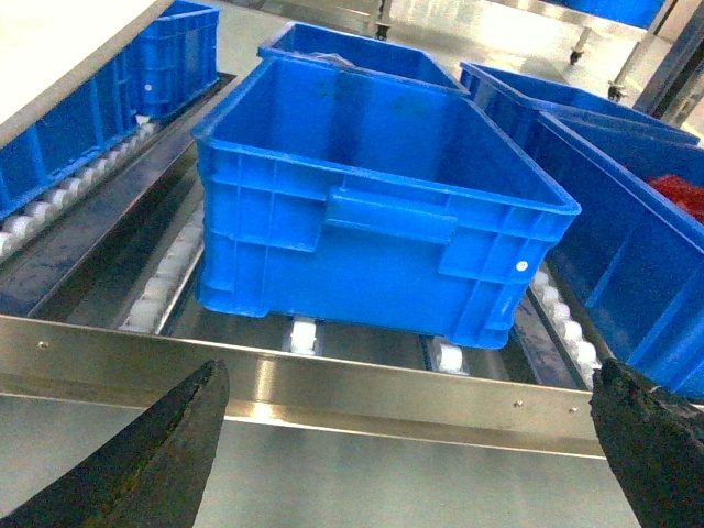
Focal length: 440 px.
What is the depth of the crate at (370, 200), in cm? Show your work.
Real size ~ 29.8 cm
Opposite edges: (202, 177), (566, 227)
Apparent size = sqrt((566 - 202)**2 + (227 - 177)**2) = 367 px
Depth = focal length * real size / apparent size = 440 * 29.8 / 367 = 35.7 cm
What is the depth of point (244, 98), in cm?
44.1
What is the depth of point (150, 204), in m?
0.569
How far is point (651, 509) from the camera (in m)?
0.079
